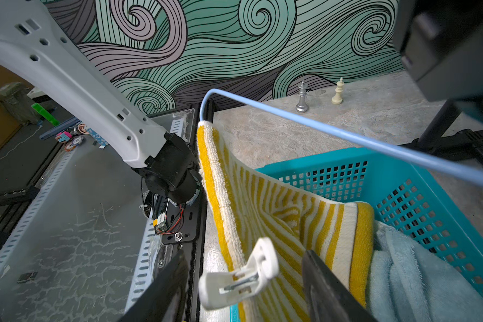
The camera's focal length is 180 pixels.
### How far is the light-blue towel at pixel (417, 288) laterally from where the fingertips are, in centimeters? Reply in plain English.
Taken left-right from the claw, the light-blue towel at pixel (417, 288) is located 16.1cm to the right.

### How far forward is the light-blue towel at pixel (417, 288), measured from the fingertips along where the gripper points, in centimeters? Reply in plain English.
In the pointing direction, the distance still to close between the jaws and the light-blue towel at pixel (417, 288) is 3.9cm.

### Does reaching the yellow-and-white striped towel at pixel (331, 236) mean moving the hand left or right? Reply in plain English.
Measured against the claw, the yellow-and-white striped towel at pixel (331, 236) lies right.

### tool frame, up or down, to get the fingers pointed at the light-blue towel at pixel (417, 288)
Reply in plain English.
In the gripper's frame, pointing straight at the light-blue towel at pixel (417, 288) requires the gripper to move down.

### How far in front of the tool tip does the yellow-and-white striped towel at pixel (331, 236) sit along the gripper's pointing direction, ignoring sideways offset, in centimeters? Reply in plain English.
The forward distance from the fingertips along the approach axis to the yellow-and-white striped towel at pixel (331, 236) is 10.9cm.

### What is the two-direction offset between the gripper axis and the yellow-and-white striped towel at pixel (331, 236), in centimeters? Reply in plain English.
Aligning the claw with the yellow-and-white striped towel at pixel (331, 236) in gripper coordinates takes 11.6cm to the right and 10.5cm down.

